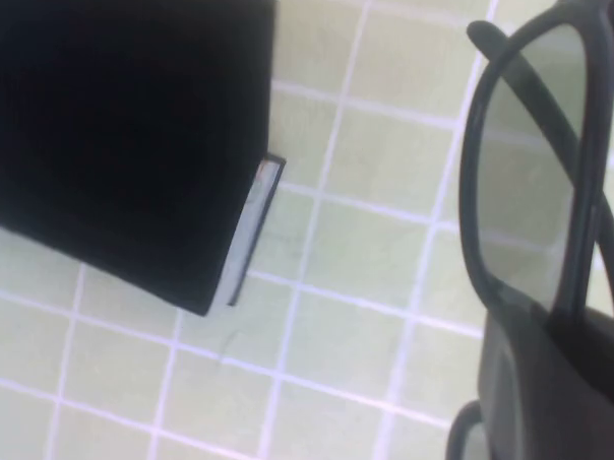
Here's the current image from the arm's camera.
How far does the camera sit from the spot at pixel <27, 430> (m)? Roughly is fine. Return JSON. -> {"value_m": 0.28}
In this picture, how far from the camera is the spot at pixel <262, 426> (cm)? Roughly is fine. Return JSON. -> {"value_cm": 26}
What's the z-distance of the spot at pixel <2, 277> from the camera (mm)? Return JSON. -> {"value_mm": 280}
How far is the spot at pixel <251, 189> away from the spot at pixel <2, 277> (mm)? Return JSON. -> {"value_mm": 132}
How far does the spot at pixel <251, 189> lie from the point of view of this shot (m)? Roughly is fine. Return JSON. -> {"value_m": 0.23}
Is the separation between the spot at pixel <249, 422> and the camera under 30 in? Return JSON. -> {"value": true}
